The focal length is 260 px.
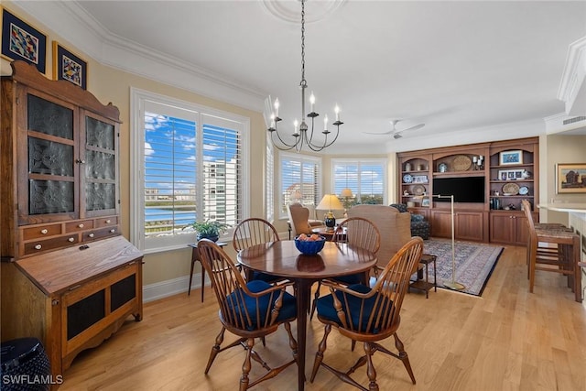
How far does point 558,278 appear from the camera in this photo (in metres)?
3.71

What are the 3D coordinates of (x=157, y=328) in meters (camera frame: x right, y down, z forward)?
(-1.25, 1.23, 2.42)

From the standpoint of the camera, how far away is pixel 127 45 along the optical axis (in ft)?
8.91

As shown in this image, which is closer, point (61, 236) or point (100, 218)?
point (61, 236)

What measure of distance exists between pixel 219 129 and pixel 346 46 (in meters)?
1.89

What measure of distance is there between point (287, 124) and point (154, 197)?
3.65 meters

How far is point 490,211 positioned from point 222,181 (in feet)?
20.8

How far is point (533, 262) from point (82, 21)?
5471 millimetres

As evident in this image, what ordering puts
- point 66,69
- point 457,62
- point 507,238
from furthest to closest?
point 507,238, point 457,62, point 66,69

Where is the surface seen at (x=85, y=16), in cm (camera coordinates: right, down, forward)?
(-182, -158, 230)

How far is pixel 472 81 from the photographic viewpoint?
365cm

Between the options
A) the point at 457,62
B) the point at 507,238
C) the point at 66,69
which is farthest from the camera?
the point at 507,238

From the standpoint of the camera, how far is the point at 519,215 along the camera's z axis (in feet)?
19.4

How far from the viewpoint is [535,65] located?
317 centimetres

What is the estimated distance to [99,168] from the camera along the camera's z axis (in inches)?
92.9

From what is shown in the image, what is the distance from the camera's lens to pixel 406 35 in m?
2.55

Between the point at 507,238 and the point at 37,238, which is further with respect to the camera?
the point at 507,238

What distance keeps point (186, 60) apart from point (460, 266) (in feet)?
16.5

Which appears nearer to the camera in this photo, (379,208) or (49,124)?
(49,124)

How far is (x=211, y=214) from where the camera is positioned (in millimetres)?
3477

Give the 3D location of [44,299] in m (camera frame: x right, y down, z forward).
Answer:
(-1.51, 0.63, 1.59)

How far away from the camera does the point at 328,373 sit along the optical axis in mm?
1845

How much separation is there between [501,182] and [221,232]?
670cm
